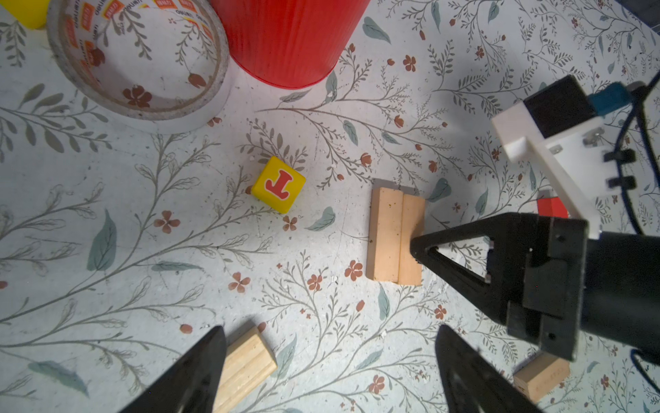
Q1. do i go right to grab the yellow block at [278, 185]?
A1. no

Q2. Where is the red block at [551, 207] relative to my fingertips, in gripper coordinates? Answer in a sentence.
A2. You'd move 27.2 cm right, 4.0 cm down and 18.7 cm forward.

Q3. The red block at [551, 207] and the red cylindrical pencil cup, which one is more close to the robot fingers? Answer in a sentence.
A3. The red cylindrical pencil cup is nearest.

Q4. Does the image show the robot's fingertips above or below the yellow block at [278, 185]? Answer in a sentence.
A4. The robot's fingertips appear below the yellow block at [278, 185] in the image.

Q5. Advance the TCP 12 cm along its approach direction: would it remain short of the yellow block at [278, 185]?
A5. no

